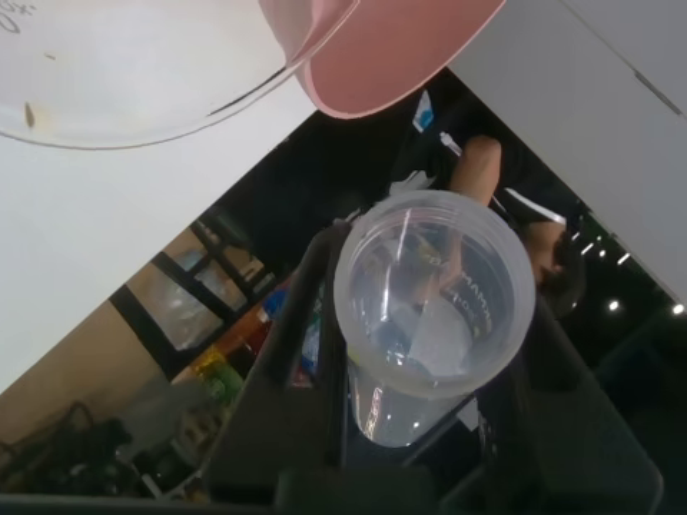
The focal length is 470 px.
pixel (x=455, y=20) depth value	238 mm
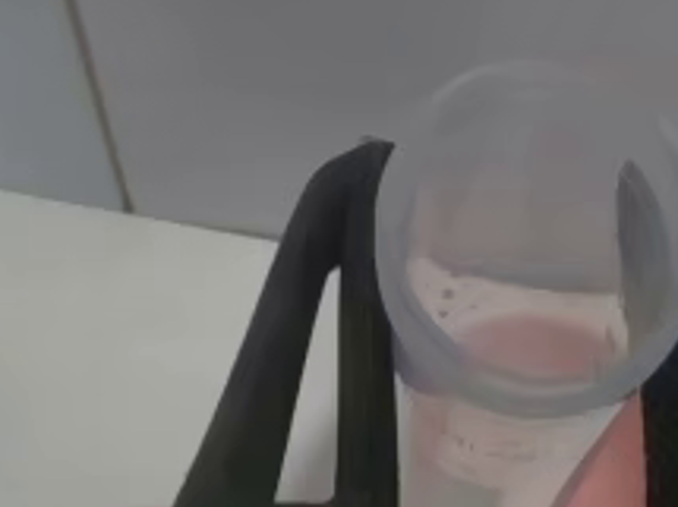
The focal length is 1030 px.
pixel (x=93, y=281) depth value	509 mm
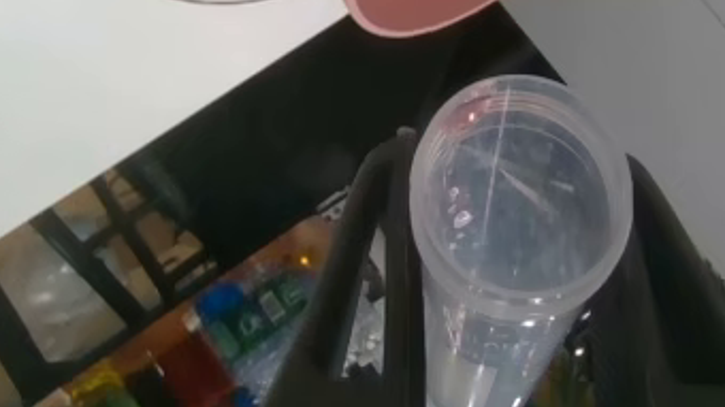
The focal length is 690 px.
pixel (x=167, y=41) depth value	315 mm
